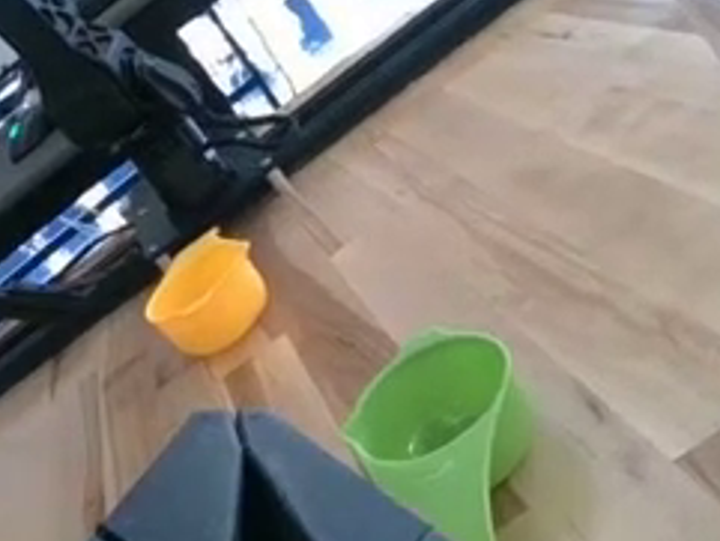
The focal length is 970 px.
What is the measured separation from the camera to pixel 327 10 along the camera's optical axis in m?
2.476

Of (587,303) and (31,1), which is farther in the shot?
(31,1)

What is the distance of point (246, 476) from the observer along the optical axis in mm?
89

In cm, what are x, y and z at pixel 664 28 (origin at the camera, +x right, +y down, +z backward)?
(16.4, -13.5, -59.2)

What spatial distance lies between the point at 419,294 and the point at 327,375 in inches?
2.44

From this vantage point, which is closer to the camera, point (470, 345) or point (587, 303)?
point (470, 345)

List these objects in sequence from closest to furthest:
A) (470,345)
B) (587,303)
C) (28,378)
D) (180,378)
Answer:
(470,345)
(587,303)
(180,378)
(28,378)

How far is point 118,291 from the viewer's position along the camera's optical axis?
2.486 ft

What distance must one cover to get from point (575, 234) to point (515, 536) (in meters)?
0.172

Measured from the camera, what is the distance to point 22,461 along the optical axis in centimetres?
62.1

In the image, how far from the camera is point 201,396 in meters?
0.554

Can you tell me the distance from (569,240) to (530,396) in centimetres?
9.9

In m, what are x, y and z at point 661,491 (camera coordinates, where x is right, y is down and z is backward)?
(0.091, 0.069, -0.329)

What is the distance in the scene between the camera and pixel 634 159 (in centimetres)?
49.7

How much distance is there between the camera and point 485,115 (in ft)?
2.097

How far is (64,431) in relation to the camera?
2.028ft

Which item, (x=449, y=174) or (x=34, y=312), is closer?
(x=449, y=174)

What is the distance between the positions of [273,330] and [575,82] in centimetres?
22.5

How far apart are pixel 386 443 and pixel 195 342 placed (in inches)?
8.79

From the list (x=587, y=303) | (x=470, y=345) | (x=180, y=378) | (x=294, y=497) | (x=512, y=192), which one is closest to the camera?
(x=294, y=497)

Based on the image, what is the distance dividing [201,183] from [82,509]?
0.995ft

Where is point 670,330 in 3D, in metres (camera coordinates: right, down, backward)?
(0.110, 0.022, -0.389)

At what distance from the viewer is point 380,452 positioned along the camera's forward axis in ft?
1.253
